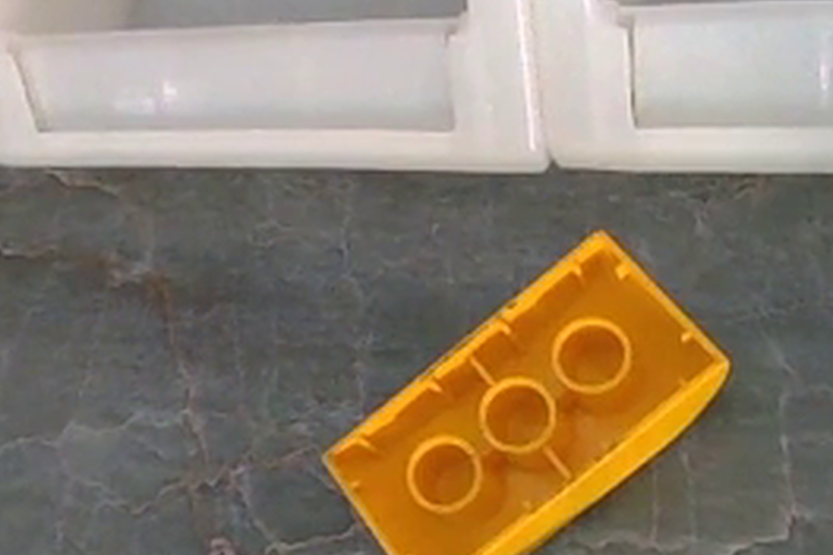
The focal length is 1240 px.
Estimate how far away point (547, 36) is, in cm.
20.7
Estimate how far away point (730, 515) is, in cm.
21.1
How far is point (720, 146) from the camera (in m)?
0.20
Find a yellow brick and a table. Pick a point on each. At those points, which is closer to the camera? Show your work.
Yellow brick: at (528, 414), depth: about 21.2 cm
Table: at (7, 414), depth: about 27.9 cm
Depths: 21.2 < 27.9
Answer: yellow brick
